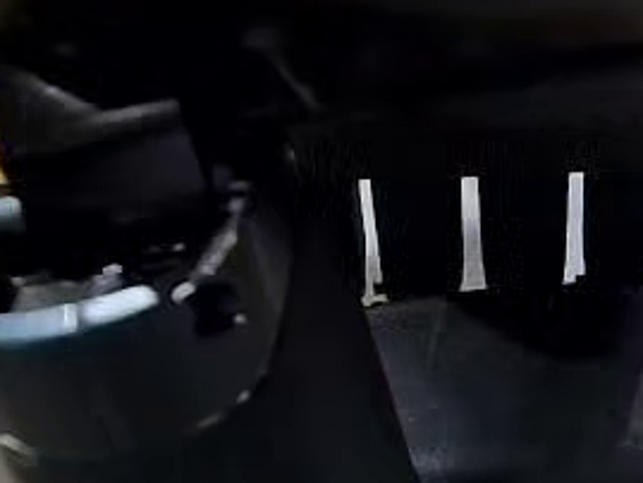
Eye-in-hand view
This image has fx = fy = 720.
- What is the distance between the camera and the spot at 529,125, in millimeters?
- 64 mm
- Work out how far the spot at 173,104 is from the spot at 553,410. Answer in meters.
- 0.056 m
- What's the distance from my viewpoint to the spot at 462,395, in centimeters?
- 9.0 cm
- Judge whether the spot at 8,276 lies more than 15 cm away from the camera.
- No
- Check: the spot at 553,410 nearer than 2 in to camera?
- No
